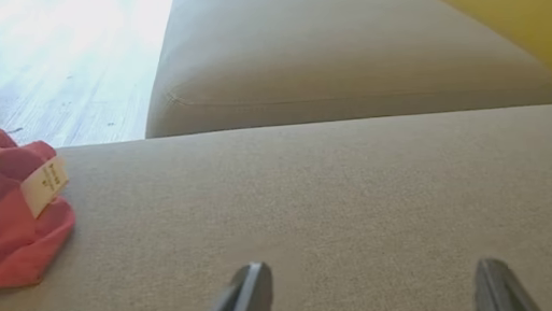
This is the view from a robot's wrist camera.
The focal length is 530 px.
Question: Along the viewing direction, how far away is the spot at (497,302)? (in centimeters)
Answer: 8.5

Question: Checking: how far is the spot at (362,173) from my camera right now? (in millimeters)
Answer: 369

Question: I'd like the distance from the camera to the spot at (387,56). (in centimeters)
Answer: 71.9

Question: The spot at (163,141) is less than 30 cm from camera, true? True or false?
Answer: False.

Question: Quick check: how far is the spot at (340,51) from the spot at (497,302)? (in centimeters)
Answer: 66.9

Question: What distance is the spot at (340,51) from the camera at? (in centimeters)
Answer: 73.2

